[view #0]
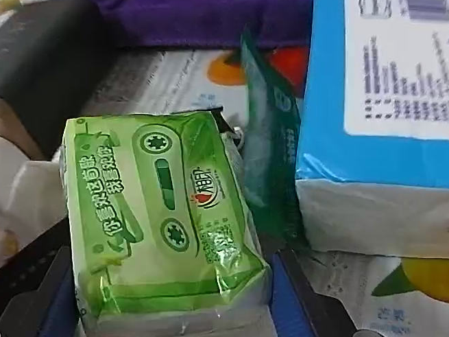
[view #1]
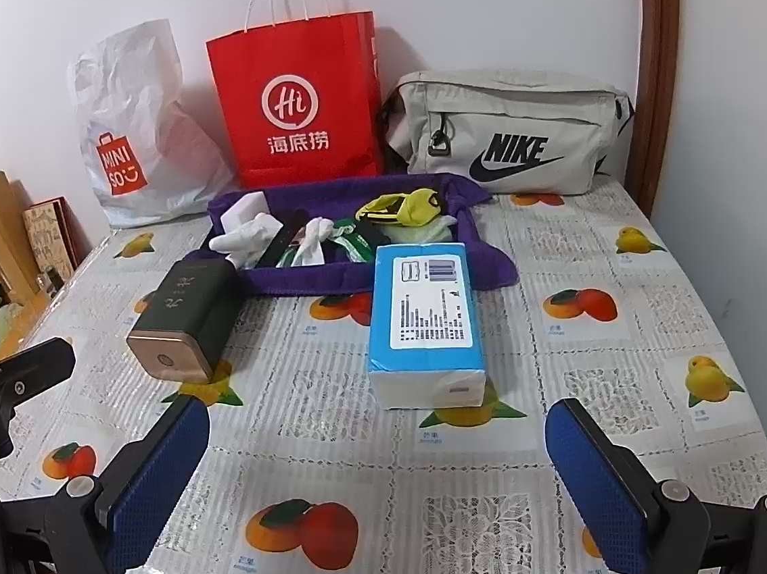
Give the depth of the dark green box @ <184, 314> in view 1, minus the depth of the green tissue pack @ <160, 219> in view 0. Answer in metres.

0.247 m

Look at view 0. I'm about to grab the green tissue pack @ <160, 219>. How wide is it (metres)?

0.051 m

